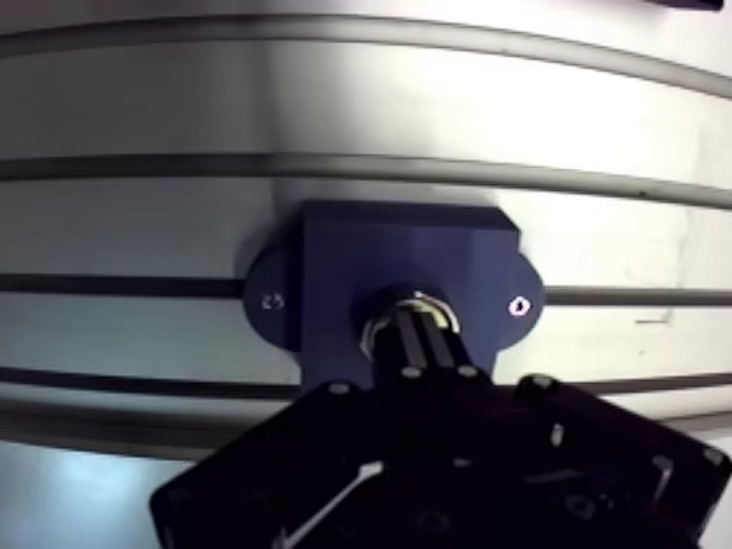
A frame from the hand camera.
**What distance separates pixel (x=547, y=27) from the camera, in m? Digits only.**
0.182

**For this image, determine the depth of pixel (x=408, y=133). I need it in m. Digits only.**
0.195

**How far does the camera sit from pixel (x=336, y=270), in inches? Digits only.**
7.5

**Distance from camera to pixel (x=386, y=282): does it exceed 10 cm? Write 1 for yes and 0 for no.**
1

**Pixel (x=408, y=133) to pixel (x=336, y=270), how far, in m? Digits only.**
0.055

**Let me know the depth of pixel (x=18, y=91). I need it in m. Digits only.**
0.172

